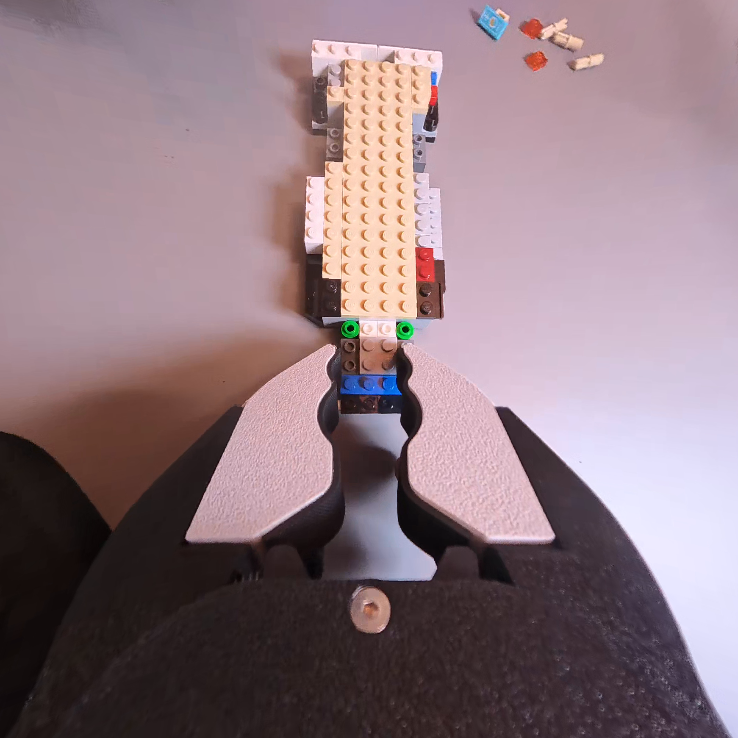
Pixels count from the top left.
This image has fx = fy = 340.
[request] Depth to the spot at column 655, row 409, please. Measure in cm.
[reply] 16.4 cm
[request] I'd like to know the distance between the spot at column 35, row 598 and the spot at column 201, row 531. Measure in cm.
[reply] 11.3 cm
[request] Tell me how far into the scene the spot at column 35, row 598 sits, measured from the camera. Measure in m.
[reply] 0.119 m
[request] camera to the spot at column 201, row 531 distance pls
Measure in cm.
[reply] 6.4 cm
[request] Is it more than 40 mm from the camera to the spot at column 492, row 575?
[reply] yes
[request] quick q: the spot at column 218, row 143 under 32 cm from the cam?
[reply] yes
